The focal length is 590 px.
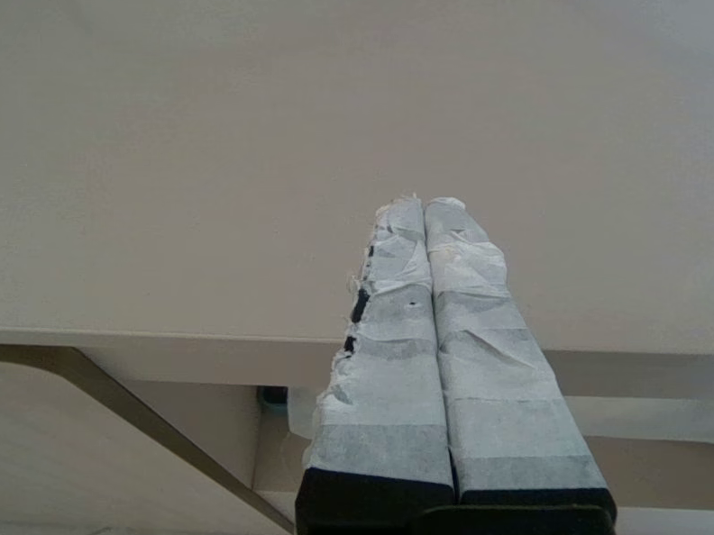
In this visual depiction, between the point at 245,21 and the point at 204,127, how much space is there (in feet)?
0.277

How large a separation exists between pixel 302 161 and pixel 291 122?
0.088 ft

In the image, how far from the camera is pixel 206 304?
0.798 ft

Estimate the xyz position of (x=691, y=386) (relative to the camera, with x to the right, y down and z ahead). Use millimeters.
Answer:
(141, 50, 242)

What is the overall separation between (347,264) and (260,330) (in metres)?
0.046

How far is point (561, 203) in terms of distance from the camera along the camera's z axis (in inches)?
10.38

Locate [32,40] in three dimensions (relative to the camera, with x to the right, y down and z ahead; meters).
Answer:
(-0.183, -0.128, 0.331)

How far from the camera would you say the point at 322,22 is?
0.333 metres

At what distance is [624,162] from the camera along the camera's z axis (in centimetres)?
27.5

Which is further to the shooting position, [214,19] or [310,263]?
[214,19]

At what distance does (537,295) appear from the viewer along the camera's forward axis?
0.241m

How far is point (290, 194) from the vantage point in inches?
10.63

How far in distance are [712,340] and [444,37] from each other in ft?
0.677

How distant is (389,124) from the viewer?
291 mm

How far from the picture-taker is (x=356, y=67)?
1.026ft

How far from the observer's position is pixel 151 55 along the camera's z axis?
1.055ft

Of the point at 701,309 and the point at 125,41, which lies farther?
the point at 125,41

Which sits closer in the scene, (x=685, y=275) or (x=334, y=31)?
(x=685, y=275)

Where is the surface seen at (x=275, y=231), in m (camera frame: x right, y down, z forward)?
(-0.036, -0.016, 0.260)

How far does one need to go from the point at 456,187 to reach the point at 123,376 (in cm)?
17.5

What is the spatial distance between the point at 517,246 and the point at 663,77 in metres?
0.141
